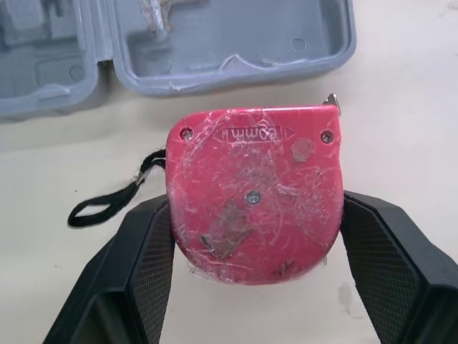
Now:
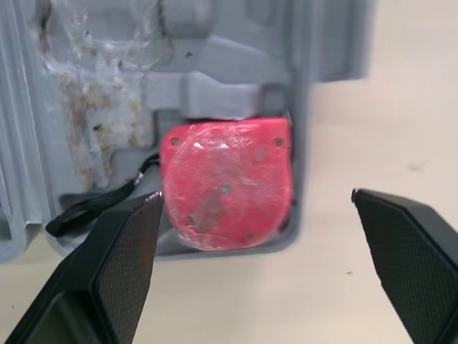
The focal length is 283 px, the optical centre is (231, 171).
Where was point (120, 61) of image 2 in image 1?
out of view
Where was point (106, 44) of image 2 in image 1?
out of view
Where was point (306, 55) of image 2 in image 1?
out of view
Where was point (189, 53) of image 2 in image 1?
out of view
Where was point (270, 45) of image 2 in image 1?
out of view
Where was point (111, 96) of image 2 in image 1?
out of view
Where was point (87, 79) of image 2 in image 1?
out of view
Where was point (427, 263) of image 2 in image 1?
on the gripper
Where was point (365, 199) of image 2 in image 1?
on the gripper
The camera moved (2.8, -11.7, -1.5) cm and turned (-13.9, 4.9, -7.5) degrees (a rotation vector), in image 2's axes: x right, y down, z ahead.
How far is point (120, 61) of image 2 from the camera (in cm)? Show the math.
Match in image 1: out of view, so can't triangulate
Estimated depth: about 12.9 cm
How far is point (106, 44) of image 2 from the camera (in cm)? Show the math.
Match in image 1: out of view, so can't triangulate
Estimated depth: about 12.7 cm
